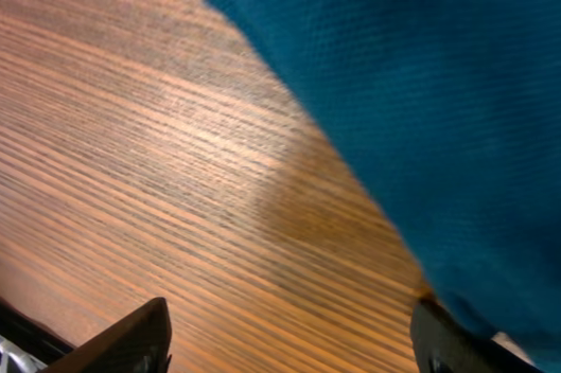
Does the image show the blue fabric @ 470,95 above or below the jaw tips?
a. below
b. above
b
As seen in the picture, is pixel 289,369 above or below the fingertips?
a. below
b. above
a
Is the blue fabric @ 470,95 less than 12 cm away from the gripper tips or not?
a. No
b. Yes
b
